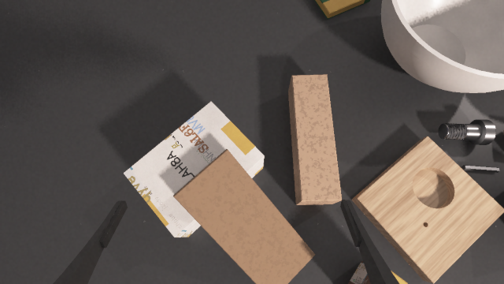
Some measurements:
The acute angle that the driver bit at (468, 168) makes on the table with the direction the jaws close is 5 degrees.
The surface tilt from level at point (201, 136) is 0 degrees.
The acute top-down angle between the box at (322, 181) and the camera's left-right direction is 89 degrees.
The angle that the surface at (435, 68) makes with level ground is 83 degrees.
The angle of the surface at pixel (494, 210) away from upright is 90 degrees.
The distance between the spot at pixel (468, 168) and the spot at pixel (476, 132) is 0.035 m.
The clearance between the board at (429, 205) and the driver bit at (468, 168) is 0.010 m.
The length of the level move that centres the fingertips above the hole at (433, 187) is 0.174 m.
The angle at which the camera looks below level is 72 degrees.
